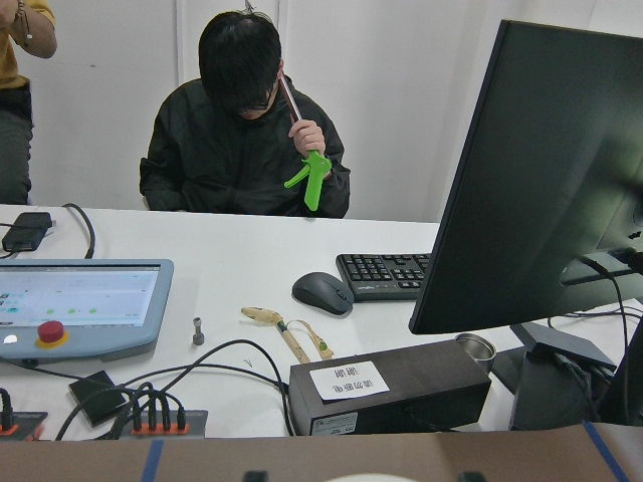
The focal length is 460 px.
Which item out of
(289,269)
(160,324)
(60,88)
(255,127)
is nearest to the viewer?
(160,324)

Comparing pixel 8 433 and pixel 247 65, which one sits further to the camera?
pixel 247 65

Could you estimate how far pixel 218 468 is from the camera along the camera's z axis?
37.7 centimetres

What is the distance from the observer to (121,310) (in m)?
0.66

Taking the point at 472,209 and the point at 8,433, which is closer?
the point at 472,209

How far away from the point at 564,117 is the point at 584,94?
25 mm

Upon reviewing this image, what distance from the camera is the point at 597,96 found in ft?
1.34

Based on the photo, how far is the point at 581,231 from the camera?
49.6cm

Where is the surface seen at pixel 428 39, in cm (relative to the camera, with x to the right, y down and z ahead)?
(47.8, -90.4, 209.9)

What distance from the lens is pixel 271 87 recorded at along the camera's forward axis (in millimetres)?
1190

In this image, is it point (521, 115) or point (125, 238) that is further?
point (125, 238)

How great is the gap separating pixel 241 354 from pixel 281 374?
2.57 inches

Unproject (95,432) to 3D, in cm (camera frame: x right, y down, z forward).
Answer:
(-25.1, 21.4, 51.3)

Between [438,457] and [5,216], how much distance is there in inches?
36.98

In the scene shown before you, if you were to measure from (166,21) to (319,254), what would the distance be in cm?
152.2

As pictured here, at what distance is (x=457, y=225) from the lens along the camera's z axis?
0.43 meters

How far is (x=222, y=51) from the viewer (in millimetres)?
1107

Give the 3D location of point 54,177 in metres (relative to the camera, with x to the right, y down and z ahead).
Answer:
(-1.247, -0.290, 2.160)

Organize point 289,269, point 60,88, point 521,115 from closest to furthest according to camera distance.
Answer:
point 521,115 → point 289,269 → point 60,88

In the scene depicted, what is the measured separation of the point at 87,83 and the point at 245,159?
1173 millimetres

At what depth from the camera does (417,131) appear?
228.7cm

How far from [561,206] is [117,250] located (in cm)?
73.8

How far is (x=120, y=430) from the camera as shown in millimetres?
437
